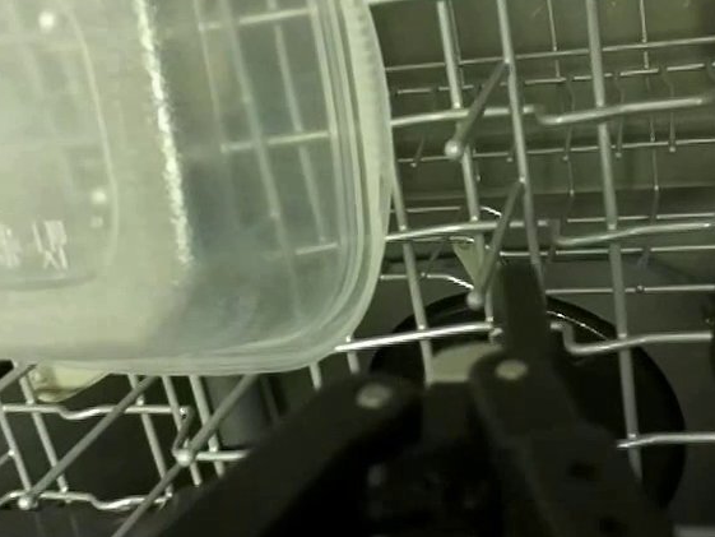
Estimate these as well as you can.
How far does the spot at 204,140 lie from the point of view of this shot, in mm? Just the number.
239
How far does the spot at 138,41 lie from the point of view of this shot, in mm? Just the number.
228
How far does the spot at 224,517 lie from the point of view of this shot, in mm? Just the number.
100
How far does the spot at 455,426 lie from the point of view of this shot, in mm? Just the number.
118
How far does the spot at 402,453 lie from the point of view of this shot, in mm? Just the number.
119
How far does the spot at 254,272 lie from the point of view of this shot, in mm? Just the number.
254
